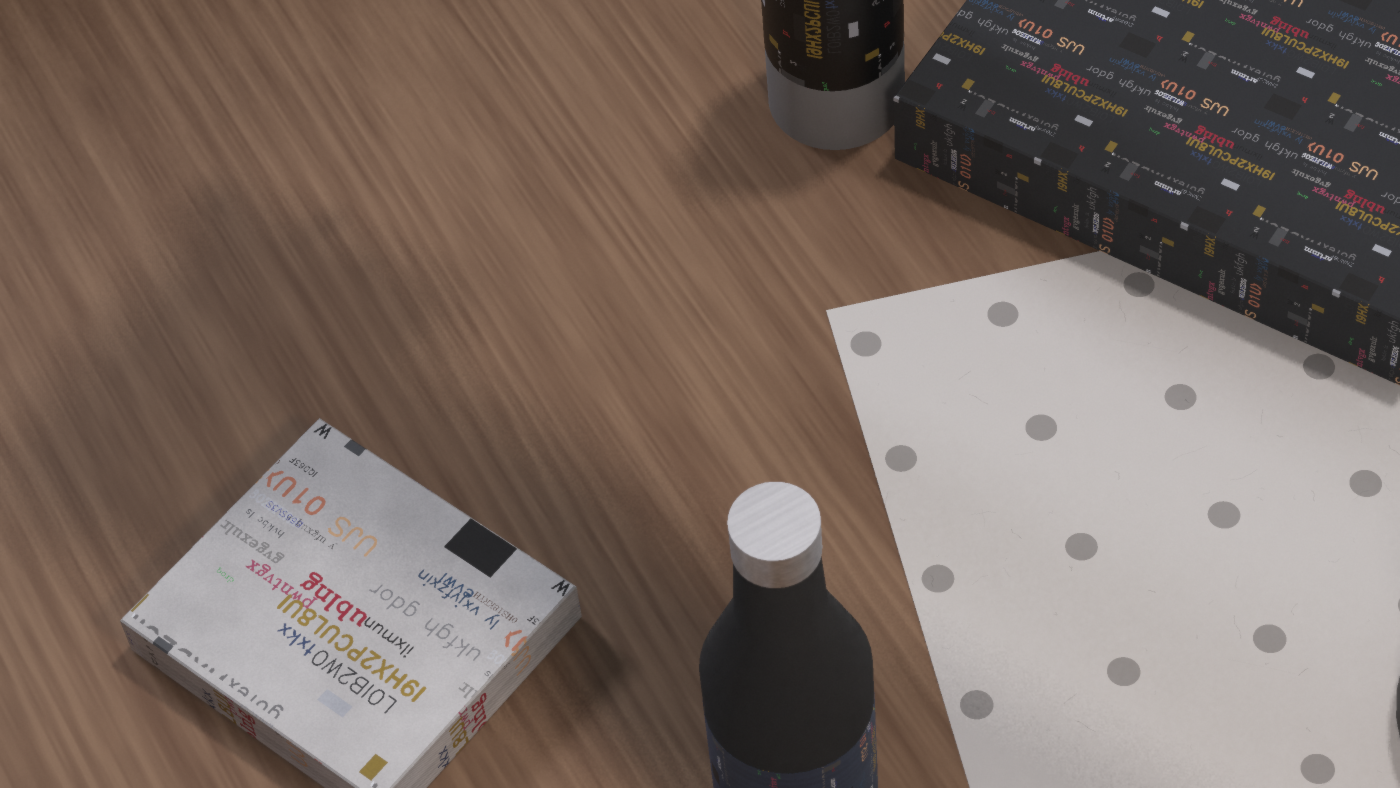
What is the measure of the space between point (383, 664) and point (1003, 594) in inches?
9.63

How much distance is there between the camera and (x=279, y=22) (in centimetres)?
153.0

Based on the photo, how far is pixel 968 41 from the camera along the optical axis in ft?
4.728

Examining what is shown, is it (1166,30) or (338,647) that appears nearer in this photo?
(338,647)

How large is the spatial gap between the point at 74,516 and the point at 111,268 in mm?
126

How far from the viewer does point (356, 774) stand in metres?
1.283

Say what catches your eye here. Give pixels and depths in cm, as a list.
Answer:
- box (352,618): 132.2 cm

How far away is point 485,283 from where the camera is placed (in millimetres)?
1440

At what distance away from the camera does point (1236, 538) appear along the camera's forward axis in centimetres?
134.5

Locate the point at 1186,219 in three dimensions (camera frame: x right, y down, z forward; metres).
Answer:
(0.198, -0.071, 1.381)

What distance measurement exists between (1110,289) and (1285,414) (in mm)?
93

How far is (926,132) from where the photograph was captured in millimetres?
1433

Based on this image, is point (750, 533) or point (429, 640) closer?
point (750, 533)

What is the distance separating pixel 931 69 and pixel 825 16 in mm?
62

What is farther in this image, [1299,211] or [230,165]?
[230,165]

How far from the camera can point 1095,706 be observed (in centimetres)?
130.6

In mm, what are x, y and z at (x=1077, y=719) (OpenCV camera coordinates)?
(145, 125, 1303)

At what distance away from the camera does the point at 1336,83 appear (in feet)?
4.645
